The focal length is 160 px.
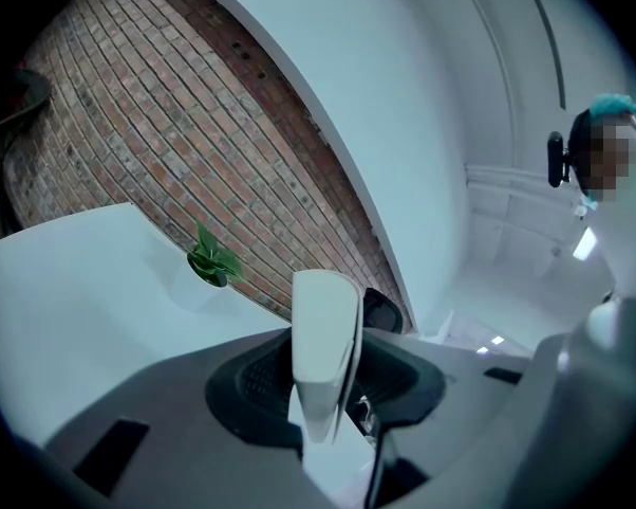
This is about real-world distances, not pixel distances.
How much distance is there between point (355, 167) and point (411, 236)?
25.93 inches

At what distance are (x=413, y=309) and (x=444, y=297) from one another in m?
1.254

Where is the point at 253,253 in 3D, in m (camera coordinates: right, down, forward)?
(-0.285, -0.004, 0.677)

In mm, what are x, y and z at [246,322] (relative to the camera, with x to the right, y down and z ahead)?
(-223, 212, 459)

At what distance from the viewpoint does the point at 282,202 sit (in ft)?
2.165

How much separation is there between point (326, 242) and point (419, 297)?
4.405 feet

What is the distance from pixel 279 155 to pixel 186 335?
0.660 m

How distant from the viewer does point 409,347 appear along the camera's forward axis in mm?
68

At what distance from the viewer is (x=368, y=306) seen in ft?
2.315

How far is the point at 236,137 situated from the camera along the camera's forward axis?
479 millimetres

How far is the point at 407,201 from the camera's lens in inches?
33.27

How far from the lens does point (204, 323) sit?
30.9 centimetres

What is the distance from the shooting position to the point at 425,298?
162.0 centimetres

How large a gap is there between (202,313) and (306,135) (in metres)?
0.740

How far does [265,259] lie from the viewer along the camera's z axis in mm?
716

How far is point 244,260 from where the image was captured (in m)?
0.669

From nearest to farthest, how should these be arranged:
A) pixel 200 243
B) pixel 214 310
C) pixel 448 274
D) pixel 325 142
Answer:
pixel 200 243 < pixel 214 310 < pixel 325 142 < pixel 448 274

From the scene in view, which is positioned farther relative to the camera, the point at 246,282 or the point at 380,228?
the point at 380,228

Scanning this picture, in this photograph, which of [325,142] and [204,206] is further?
[325,142]

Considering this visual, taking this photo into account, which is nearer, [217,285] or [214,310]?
[217,285]

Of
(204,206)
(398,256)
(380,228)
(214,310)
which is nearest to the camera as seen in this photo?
(214,310)

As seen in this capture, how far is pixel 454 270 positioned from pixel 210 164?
9.597 ft

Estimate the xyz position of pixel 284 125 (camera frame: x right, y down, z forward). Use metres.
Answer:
(-0.141, -0.524, 0.537)
